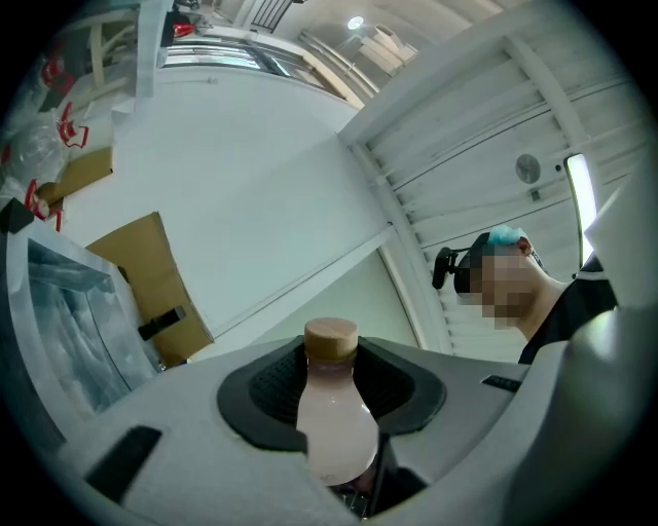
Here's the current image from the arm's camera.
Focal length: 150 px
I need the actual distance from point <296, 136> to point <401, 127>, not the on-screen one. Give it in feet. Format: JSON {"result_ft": 3.6}
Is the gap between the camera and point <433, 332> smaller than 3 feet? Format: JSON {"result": false}
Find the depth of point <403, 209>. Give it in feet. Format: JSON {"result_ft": 5.4}
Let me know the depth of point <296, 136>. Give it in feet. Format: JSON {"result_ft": 3.6}
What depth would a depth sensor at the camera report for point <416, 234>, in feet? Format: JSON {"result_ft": 5.5}
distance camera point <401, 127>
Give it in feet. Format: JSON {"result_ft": 4.1}
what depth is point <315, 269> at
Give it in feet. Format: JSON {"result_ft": 3.0}
